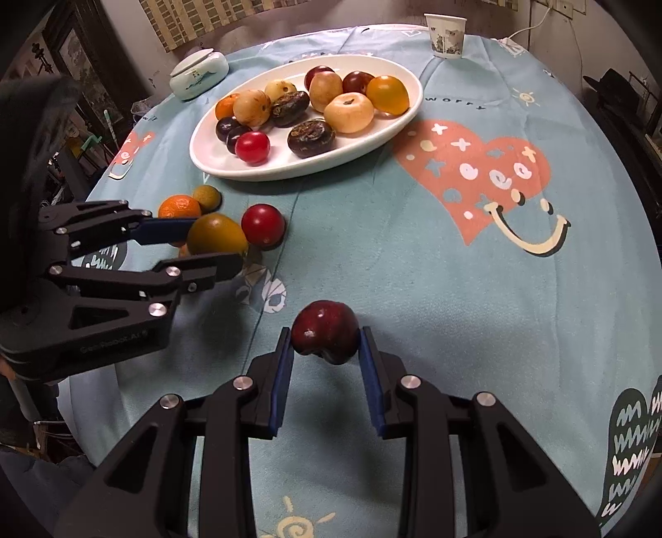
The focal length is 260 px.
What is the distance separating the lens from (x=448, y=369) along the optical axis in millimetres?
125

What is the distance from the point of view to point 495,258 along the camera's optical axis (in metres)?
0.143

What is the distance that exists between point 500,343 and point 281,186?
7.81 inches

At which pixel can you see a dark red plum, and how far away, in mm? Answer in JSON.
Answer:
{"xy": [325, 331], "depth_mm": 107}

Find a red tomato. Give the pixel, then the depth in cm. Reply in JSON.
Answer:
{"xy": [263, 224], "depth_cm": 16.6}

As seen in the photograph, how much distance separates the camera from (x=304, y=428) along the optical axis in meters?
0.127

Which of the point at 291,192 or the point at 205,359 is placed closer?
the point at 205,359

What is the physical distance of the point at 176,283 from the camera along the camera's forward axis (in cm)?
9.8

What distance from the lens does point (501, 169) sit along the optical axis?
166mm

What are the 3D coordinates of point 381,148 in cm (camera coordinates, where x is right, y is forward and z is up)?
(4.6, 19.9, 10.6)

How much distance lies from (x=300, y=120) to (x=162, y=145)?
0.247 metres

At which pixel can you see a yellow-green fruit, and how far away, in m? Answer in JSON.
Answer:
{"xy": [217, 234], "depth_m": 0.142}

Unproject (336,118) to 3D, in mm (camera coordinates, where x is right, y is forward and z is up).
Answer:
(7, 190, 130)

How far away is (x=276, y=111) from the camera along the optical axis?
0.722 ft

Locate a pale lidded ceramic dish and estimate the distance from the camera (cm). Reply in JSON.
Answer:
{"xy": [200, 73], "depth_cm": 34.3}

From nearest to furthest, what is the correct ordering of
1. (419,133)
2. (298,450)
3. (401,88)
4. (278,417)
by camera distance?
(278,417)
(298,450)
(401,88)
(419,133)

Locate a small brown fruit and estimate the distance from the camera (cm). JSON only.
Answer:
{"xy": [206, 196], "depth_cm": 20.4}

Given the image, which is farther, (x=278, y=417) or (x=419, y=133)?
(x=419, y=133)

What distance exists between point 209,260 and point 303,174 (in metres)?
0.099

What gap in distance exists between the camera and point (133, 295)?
8.3 cm

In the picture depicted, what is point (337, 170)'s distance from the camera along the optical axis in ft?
0.647

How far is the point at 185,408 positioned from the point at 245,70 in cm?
57.5

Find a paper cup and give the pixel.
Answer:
[446,35]
